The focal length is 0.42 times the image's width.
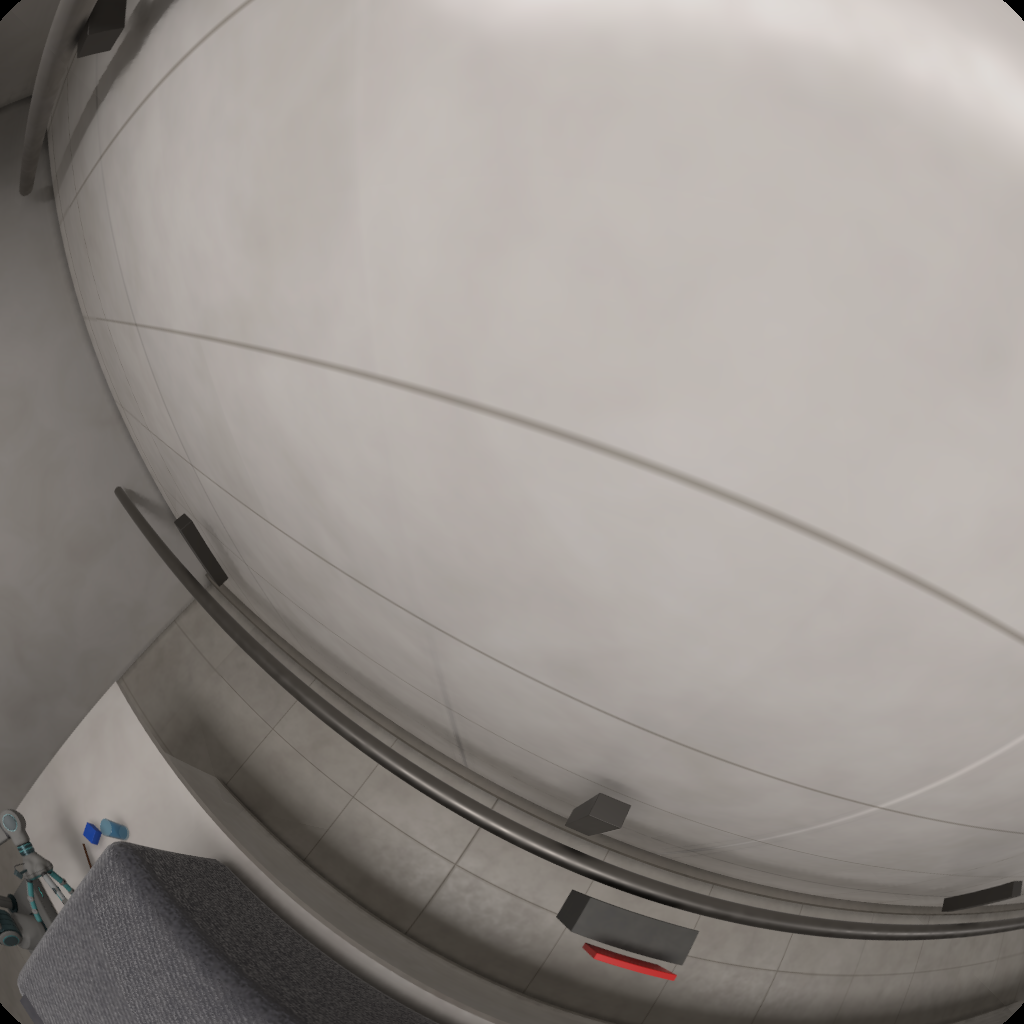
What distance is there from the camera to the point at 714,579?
1.239 ft

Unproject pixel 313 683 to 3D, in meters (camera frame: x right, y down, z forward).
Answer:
(-1.123, 0.970, 2.109)

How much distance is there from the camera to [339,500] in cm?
66.3

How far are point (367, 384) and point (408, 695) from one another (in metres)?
1.15

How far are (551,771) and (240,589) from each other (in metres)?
1.90

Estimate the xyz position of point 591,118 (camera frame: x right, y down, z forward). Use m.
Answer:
(0.051, -0.252, 0.188)

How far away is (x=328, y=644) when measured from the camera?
1475 millimetres

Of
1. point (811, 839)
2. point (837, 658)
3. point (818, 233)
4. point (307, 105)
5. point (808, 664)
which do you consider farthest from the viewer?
point (811, 839)

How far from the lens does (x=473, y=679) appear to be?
2.844ft

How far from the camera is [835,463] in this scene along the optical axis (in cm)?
25.0

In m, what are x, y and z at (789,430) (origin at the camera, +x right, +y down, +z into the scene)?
(0.199, -0.058, 0.258)

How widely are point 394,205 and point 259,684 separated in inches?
101.12

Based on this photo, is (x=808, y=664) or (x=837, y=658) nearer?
(x=837, y=658)

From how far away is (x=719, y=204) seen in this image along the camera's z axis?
0.19m

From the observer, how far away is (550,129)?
20.4 centimetres

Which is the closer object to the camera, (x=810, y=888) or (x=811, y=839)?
(x=811, y=839)

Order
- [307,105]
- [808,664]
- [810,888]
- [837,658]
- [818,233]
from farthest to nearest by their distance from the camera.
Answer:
[810,888] → [808,664] → [837,658] → [307,105] → [818,233]

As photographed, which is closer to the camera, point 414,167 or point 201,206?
point 414,167

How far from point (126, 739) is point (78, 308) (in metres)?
1.93

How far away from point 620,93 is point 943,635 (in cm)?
53.1

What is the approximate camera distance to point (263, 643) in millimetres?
2249

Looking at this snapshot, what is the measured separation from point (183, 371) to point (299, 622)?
1113 mm

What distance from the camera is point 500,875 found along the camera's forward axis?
1.46m
